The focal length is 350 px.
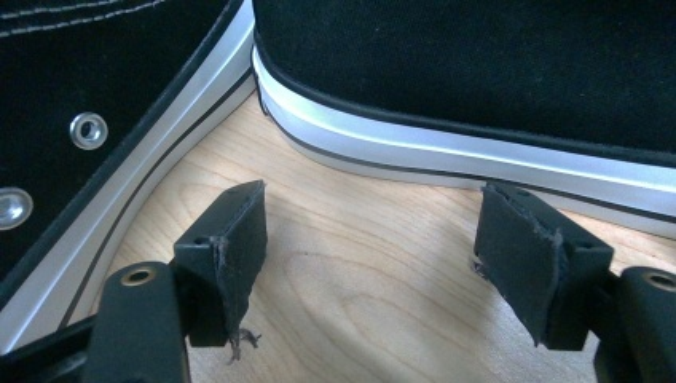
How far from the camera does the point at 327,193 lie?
14.0cm

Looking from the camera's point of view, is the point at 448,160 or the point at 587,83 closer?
the point at 587,83

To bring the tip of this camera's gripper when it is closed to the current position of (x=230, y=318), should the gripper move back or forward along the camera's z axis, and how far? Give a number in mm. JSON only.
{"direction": "back", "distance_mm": 40}

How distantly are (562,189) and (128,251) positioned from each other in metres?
0.164

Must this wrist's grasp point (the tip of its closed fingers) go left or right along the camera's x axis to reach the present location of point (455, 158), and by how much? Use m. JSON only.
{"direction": "right", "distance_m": 0.032}

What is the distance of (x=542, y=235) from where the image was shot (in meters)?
0.070

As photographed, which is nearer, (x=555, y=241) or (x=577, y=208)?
(x=555, y=241)

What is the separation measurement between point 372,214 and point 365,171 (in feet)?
0.060

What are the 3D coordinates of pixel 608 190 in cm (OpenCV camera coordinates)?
(8.9, 0.0, 11.2)

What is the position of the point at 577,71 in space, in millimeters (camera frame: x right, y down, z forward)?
(67, -33, 96)

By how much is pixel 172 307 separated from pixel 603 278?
7.7 cm

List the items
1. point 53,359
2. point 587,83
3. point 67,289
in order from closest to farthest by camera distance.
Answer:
point 53,359, point 587,83, point 67,289

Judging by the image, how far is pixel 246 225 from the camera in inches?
3.22

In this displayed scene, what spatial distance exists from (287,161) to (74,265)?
0.086m

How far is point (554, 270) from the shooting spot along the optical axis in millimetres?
66

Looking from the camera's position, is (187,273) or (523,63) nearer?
(187,273)

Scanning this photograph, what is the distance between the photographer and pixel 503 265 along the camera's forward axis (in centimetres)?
8.4

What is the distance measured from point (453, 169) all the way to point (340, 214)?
0.149 ft

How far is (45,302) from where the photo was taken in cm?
11.4

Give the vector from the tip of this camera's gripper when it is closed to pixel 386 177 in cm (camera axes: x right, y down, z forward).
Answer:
(1.1, -1.2, 2.7)

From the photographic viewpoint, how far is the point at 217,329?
72 mm

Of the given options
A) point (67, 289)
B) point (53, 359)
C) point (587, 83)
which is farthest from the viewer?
point (67, 289)

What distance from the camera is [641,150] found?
10.4cm

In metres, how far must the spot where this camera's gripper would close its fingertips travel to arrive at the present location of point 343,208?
0.025

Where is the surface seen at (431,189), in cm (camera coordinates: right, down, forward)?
(3.7, -0.1, 13.8)

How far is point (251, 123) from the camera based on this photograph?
16.1 cm
